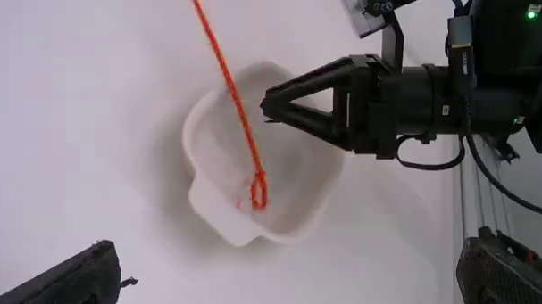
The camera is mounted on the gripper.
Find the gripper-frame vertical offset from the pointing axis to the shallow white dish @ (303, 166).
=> down 5.2 inches
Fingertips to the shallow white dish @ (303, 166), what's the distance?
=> approx. 11.5 inches
